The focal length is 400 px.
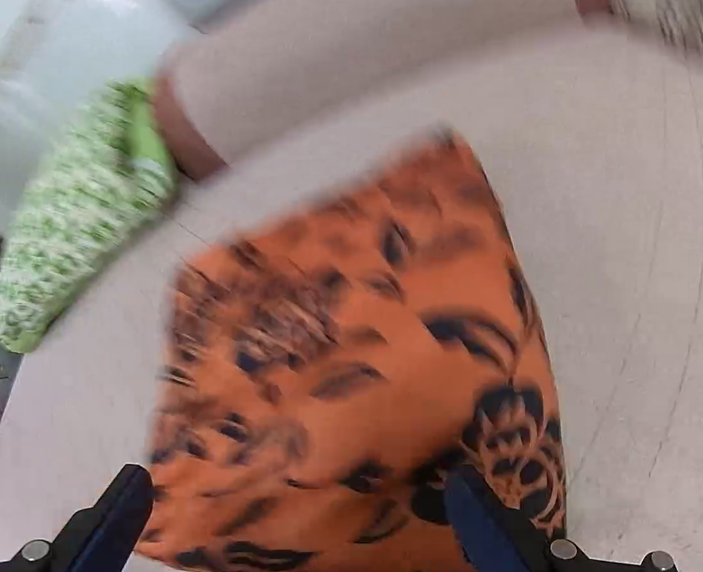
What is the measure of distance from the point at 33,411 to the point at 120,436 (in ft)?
1.070

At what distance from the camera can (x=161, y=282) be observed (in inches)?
17.14

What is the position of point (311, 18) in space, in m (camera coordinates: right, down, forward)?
(-0.041, -0.394, 0.481)

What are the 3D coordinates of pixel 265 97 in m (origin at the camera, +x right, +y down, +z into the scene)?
(-0.121, -0.295, 0.556)

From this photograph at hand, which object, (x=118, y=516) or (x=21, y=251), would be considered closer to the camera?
(x=118, y=516)

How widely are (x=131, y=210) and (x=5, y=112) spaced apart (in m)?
0.784

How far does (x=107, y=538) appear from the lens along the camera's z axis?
6.3 cm

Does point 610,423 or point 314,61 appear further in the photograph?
point 314,61

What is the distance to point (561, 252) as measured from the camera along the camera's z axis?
209 mm

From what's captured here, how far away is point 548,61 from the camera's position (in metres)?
0.353

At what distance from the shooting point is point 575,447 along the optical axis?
142mm

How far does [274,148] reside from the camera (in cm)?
52.7

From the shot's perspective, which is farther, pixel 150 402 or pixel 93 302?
pixel 93 302

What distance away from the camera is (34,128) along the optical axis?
0.826m

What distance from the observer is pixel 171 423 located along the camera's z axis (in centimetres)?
22.3

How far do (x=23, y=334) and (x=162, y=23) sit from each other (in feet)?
2.476

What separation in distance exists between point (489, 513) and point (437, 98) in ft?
1.364

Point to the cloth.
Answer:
(352, 353)
